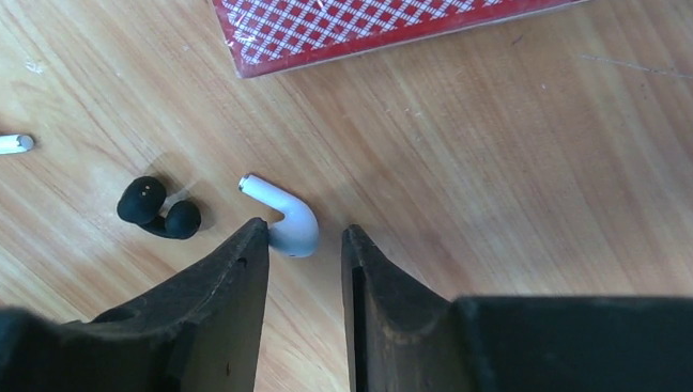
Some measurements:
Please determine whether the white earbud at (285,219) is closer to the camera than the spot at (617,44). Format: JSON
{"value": false}
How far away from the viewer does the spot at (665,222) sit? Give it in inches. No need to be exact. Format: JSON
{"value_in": 5}
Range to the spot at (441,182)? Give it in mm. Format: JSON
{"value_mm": 137}
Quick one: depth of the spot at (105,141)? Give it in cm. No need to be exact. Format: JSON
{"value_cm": 15}
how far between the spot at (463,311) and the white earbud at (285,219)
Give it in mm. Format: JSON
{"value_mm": 118}
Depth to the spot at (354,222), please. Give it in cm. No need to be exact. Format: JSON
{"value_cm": 15}
